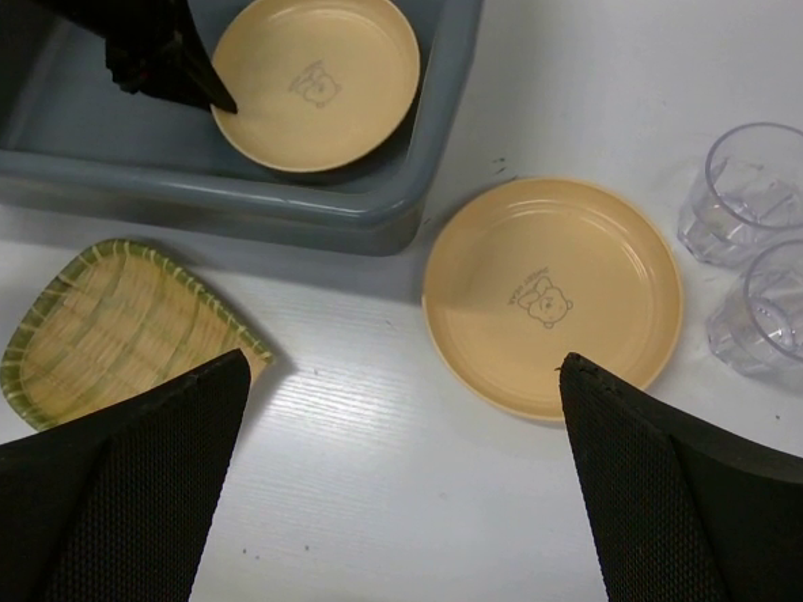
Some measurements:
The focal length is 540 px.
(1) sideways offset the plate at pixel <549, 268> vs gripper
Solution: 10.8 cm to the right
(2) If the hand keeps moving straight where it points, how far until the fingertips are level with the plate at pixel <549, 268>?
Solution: 22.0 cm
